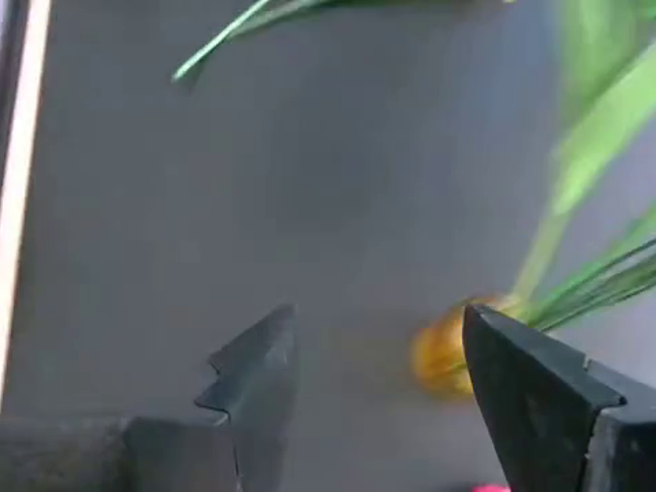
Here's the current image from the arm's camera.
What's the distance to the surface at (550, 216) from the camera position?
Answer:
About 35.9 centimetres
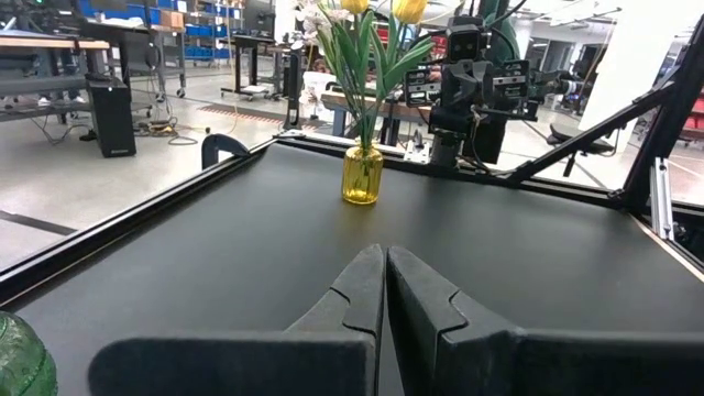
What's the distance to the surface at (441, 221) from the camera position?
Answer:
About 54.7 centimetres
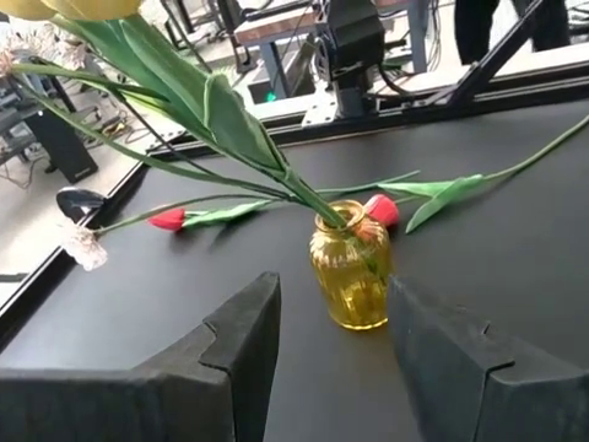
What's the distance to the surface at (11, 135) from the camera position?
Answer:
About 357.7 centimetres
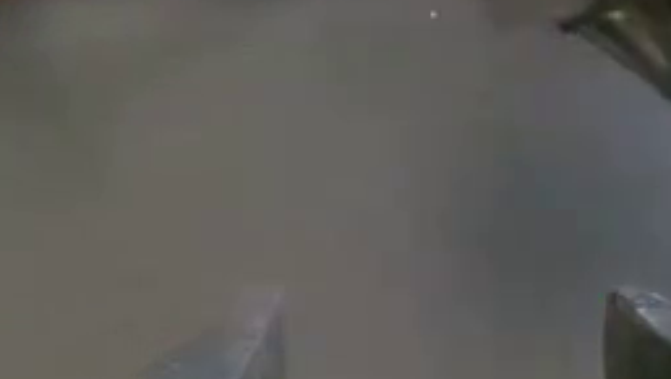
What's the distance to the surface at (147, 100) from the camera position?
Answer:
About 41.5 centimetres
